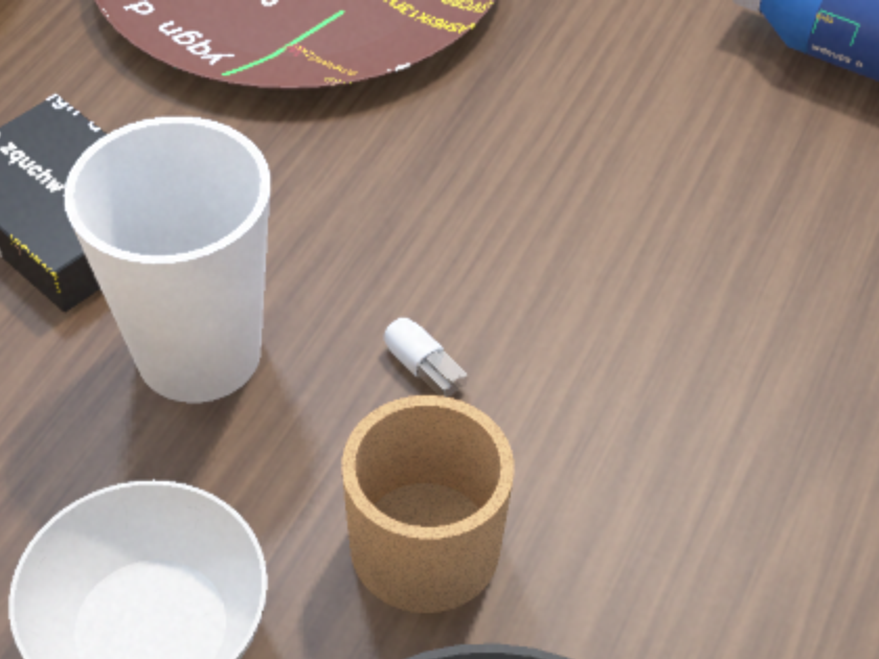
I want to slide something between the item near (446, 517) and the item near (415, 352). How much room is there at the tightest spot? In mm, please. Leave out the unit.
35

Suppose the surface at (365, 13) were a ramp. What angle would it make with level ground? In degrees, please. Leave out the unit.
0

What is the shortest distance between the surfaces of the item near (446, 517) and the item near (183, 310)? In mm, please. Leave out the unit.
64

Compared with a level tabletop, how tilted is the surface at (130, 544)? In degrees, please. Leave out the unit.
50

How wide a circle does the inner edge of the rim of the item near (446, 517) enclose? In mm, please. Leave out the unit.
47

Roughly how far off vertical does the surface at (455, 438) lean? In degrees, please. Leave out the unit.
1

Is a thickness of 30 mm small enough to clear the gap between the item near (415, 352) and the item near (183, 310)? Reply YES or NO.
YES

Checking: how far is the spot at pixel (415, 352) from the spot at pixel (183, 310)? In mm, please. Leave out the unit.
95

